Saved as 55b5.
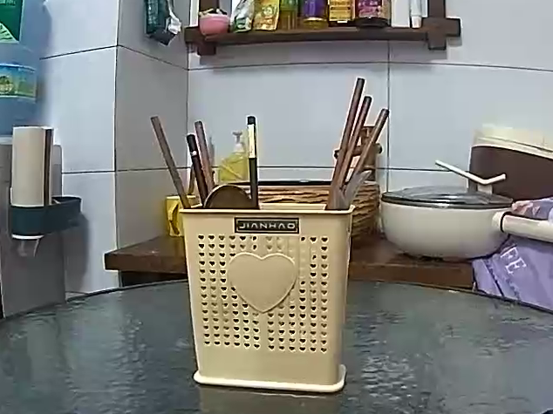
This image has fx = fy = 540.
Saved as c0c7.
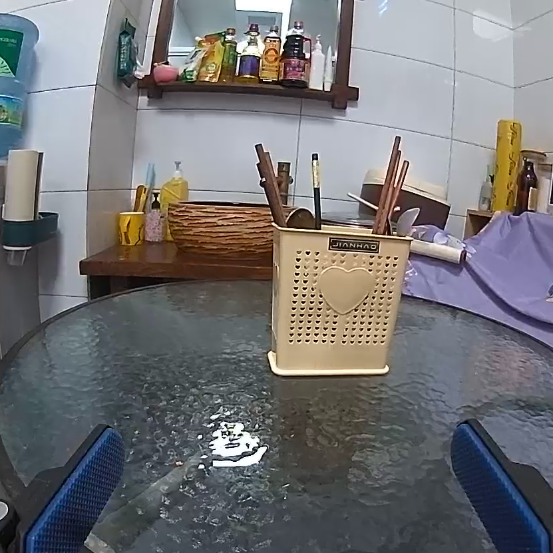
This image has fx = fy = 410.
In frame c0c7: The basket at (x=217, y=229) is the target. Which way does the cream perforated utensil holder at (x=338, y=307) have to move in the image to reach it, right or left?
Left
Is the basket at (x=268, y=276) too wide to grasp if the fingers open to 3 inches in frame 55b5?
Yes
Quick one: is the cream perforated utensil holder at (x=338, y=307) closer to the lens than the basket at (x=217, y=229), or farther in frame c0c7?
Closer
